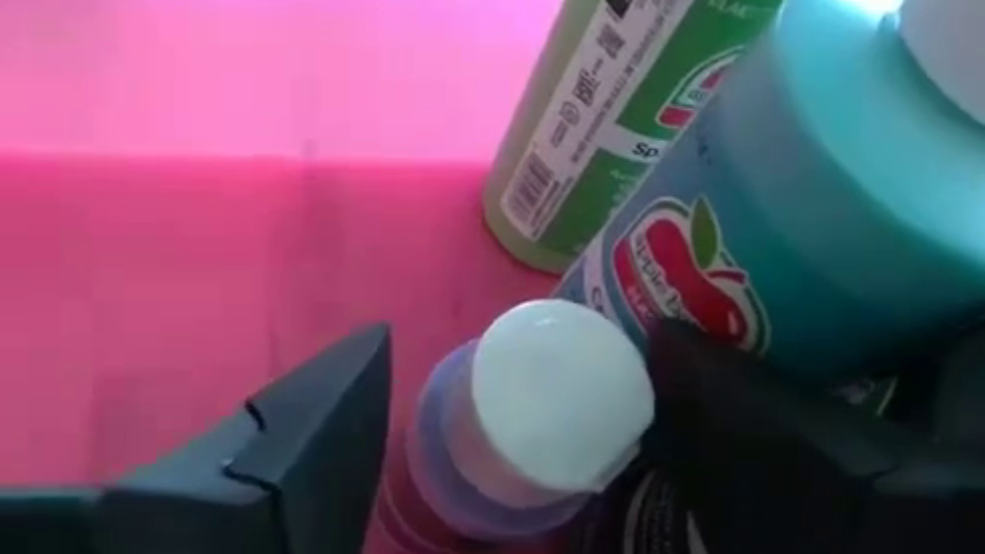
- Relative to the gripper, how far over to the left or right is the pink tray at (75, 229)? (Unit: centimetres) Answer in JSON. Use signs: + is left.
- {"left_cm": 12.6}
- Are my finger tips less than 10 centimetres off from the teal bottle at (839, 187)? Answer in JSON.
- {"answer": true}
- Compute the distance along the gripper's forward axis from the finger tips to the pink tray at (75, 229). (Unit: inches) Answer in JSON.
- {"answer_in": 3.2}
